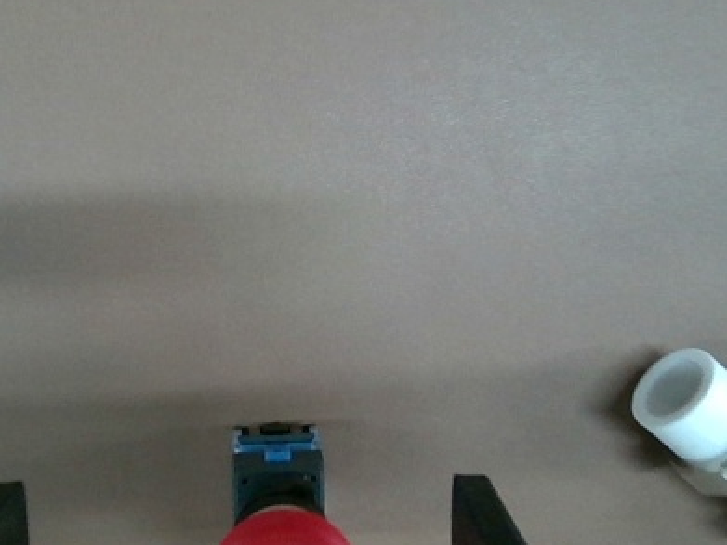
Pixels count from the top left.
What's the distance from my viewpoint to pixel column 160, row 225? About 9.7 in.
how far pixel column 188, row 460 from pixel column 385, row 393 That's roughly 2.9 in.
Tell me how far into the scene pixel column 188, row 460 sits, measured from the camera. Close to 10.2 in.
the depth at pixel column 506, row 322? About 10.6 in from the camera.
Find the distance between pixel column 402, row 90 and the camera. I'd estimate 9.9 in.
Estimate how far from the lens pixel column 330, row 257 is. About 10.1 in.
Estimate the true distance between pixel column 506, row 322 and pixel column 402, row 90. Best guess: 3.6 in.
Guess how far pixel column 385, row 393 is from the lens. I'd say 10.5 in.
